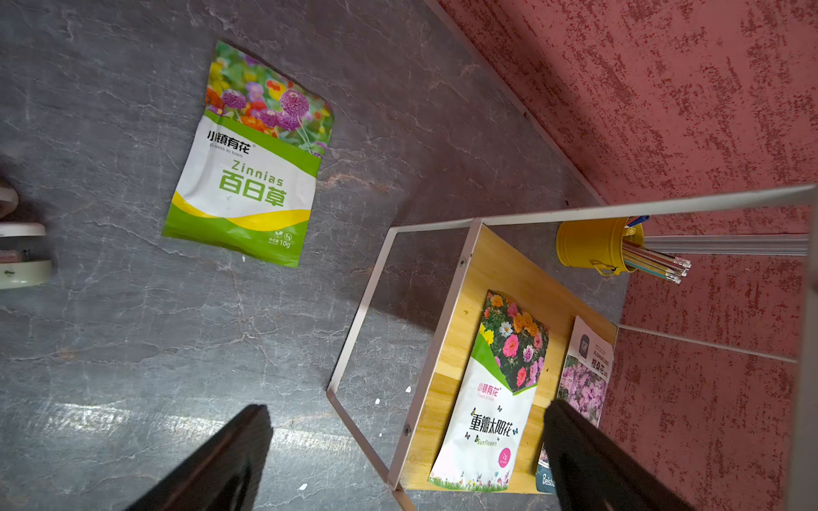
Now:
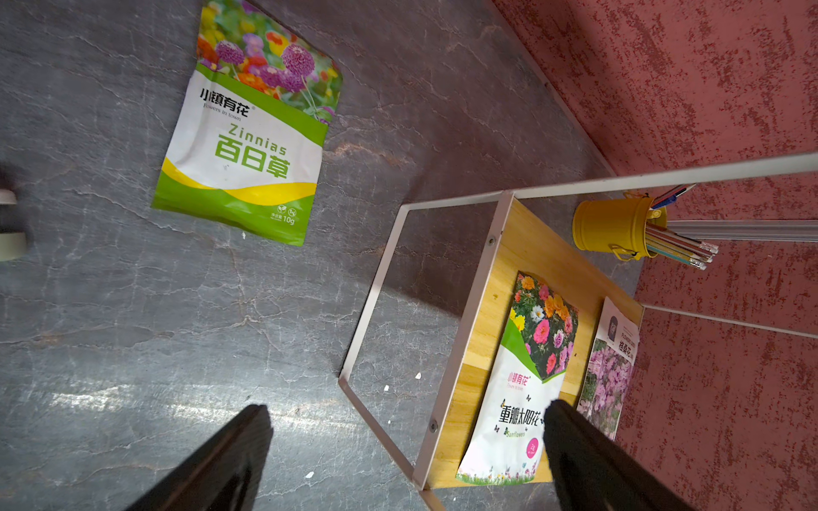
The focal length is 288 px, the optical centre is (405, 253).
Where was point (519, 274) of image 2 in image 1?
[488, 292]
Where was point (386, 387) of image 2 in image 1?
[377, 400]
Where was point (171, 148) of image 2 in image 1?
[180, 183]
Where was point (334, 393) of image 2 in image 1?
[327, 406]
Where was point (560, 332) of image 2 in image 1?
[529, 347]
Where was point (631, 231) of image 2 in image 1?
[609, 248]
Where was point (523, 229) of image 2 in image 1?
[493, 250]
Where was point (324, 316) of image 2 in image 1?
[317, 332]
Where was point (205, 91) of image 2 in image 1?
[211, 133]
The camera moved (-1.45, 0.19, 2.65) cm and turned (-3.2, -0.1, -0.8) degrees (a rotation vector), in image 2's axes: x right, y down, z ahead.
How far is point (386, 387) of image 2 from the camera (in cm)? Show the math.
Match in image 1: (377, 400)
Lens distortion: small, but non-square pixels can throw off triangulation
Depth ~ 35.9 cm
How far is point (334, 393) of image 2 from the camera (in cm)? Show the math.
Match in image 1: (327, 406)
Lens distortion: small, but non-square pixels can throw off triangulation
Depth ~ 32.2 cm
